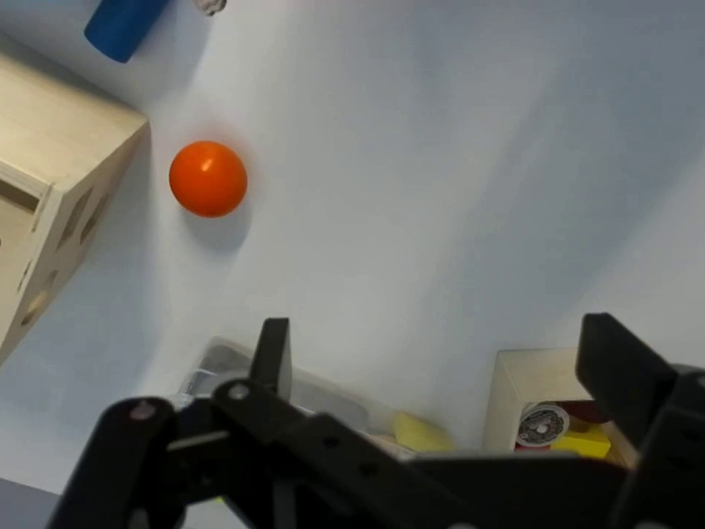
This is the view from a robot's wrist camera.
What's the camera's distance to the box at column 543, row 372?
473 millimetres
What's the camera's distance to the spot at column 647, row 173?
412 millimetres
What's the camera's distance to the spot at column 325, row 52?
362 millimetres
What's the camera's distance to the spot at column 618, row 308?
474 millimetres
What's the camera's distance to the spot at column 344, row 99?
377 millimetres
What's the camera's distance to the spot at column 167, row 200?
410 millimetres
